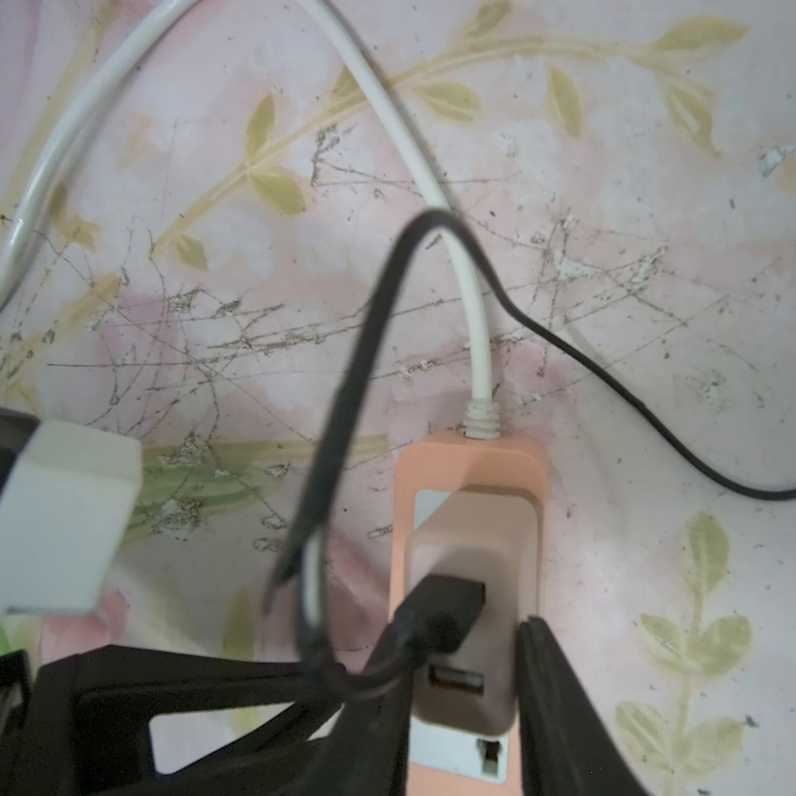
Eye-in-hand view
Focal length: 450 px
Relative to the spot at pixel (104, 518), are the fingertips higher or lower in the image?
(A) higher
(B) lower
(B) lower
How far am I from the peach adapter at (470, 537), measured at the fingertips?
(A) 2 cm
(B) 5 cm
(A) 2 cm
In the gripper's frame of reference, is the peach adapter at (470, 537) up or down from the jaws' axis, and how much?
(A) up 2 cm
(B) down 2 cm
(A) up 2 cm
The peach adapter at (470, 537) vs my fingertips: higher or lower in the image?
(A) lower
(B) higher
(B) higher
